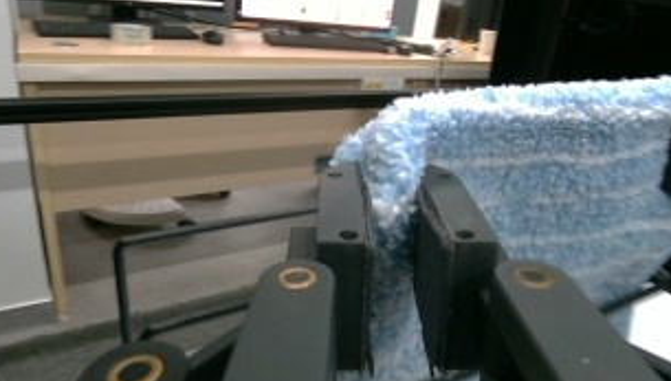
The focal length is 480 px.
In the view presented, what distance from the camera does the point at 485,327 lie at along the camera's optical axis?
0.08 metres

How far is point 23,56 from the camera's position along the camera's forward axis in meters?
1.05

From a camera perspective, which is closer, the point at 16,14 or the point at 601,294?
the point at 601,294

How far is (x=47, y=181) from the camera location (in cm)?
119.6

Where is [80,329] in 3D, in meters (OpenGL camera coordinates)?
(-0.706, -0.382, -1.323)

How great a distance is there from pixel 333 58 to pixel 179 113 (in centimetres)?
66.9

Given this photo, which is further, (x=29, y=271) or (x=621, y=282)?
(x=29, y=271)

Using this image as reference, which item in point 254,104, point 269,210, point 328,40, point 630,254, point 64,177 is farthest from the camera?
point 269,210

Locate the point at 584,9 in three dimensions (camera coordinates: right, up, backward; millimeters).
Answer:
(744, 541, -1407)

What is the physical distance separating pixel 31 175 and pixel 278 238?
0.91m

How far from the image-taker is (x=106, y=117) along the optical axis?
2.956 feet

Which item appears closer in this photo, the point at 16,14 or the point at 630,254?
the point at 630,254

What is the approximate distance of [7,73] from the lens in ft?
3.39

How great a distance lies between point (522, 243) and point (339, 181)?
64 millimetres

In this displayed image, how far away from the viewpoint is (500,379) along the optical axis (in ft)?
0.23

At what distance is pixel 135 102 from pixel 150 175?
0.47 meters

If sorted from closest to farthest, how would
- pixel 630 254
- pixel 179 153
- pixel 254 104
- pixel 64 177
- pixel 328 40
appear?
1. pixel 630 254
2. pixel 254 104
3. pixel 64 177
4. pixel 179 153
5. pixel 328 40

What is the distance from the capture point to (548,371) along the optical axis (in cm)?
5.3

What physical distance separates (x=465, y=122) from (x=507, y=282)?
2.20 inches

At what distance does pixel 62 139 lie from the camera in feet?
3.88

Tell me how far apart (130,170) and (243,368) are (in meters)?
1.37

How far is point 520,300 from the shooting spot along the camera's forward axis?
64 mm

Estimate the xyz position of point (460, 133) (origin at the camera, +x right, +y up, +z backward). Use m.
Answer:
(0.030, 0.014, -0.114)
